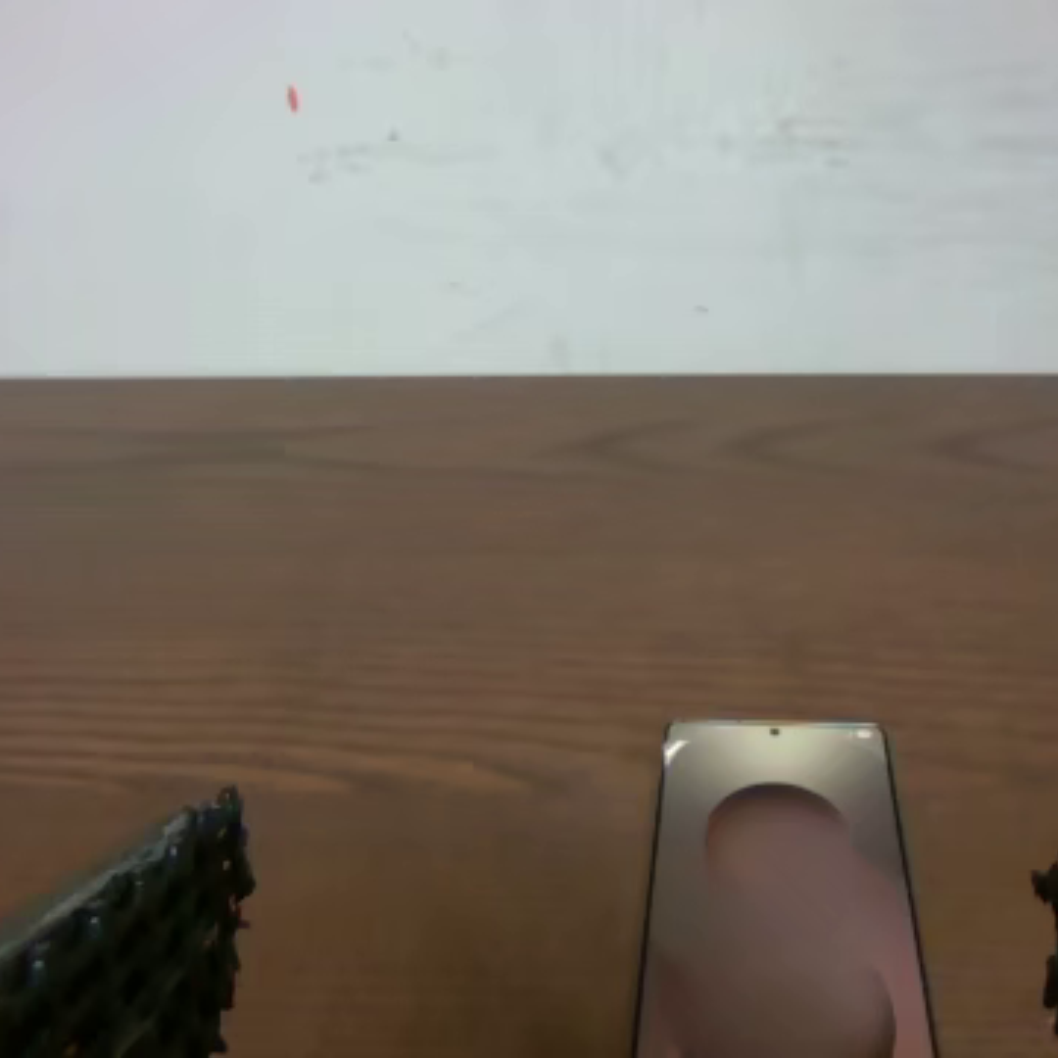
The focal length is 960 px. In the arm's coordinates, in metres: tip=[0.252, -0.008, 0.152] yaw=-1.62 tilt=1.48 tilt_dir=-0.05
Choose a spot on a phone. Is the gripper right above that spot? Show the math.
Phone: at (783, 944)
Spot straight below the gripper: below the image
Gap right in the image ≈ 0.034 m
Gap up in the image ≈ 0.107 m
Image right, in the arm's axes = (cos(yaw), sin(yaw)) = (cos(-1.62), sin(-1.62)) = (-0.049, -0.999)
Image up, in the arm's axes = (-sin(yaw), cos(yaw)) = (0.999, -0.049)
Move = gap right × image right + gap up × image up = 0.034 × (-0.049, -0.999) + 0.107 × (0.999, -0.049) = (0.105, -0.039) m
Target = tip + move = (0.252, -0.008) + (0.105, -0.039) = (0.357, -0.047) m
Distance to move = √(0.105² + (-0.039)²) = 0.112 m
Lined up (within 0.02 m)? 0.112 ≥ 0.02, so no
